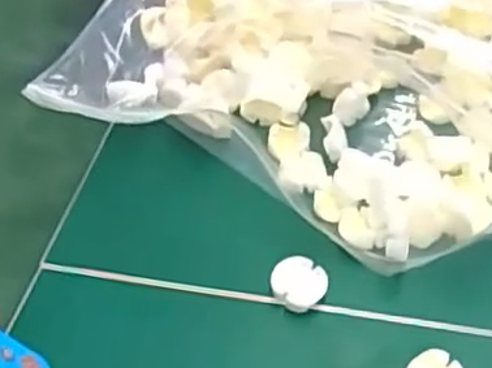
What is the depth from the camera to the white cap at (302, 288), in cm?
39.8
